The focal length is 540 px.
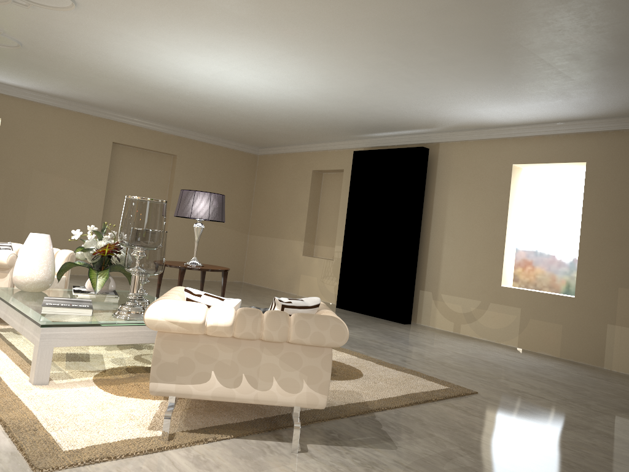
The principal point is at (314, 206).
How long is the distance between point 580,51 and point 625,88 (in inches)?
35.7

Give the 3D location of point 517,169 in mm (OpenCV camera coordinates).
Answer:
(2253, -409, 6037)

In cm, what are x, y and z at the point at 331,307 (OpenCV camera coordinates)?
(23, 135, 728)

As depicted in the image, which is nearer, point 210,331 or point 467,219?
point 210,331

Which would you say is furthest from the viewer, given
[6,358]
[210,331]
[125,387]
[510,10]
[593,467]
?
[510,10]

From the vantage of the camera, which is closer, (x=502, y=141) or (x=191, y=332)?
(x=191, y=332)

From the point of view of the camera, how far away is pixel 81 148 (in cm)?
760

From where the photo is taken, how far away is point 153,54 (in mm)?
4935

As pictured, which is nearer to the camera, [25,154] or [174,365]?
[174,365]

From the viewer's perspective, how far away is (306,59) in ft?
15.1

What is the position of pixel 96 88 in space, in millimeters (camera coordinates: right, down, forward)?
(-2607, -1419, 6511)

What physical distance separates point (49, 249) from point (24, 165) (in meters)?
4.11

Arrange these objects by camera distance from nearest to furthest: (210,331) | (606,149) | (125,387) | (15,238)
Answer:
(210,331)
(125,387)
(606,149)
(15,238)

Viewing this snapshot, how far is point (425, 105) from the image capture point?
219 inches

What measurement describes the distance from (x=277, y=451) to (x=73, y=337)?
1228 mm

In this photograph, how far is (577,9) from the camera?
315 cm

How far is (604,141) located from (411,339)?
270cm

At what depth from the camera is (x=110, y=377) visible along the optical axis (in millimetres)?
2907

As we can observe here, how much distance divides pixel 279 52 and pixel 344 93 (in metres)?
1.16

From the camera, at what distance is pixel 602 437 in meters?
2.91

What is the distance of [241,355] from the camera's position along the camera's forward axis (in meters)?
2.28

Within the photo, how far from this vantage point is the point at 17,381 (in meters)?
2.66

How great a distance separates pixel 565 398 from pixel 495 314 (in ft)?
7.29
